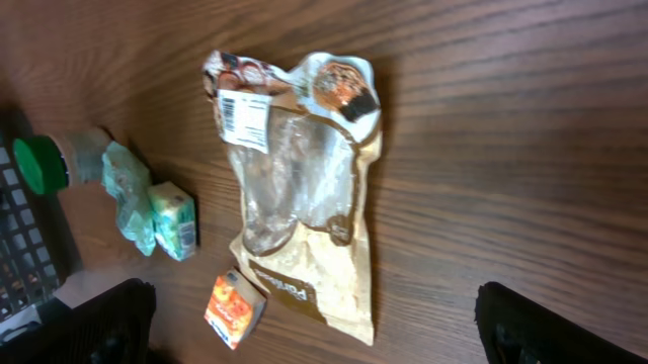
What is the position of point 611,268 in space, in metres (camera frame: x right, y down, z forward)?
(0.147, 0.045, 0.165)

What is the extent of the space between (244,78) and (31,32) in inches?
17.28

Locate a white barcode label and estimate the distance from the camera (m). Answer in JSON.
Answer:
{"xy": [240, 114], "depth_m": 0.228}

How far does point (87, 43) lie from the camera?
38.1cm

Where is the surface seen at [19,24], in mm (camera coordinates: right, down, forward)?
(-431, -223, 467)

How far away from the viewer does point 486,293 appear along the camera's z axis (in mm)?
94

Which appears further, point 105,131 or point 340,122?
point 105,131

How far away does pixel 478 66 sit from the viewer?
17.0cm

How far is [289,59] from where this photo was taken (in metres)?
0.23

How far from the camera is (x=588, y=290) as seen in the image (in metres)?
0.17

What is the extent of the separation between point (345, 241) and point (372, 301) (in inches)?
2.69

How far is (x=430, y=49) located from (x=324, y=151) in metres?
0.09

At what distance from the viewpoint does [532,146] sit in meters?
0.17

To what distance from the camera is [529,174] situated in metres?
0.17

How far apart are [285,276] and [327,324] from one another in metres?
0.06

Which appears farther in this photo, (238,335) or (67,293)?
(67,293)

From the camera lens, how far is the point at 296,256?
249mm

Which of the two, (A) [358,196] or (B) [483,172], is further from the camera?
(A) [358,196]
